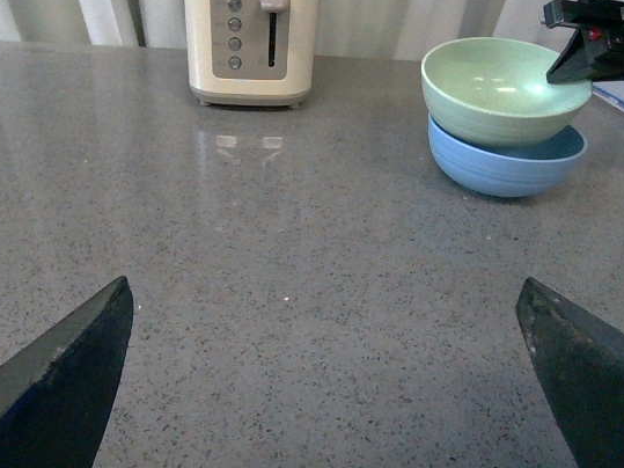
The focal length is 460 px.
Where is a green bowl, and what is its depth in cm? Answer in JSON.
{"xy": [487, 90], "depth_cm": 45.5}
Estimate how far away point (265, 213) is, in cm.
38.6
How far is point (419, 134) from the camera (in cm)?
53.0
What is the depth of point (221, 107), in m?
0.574
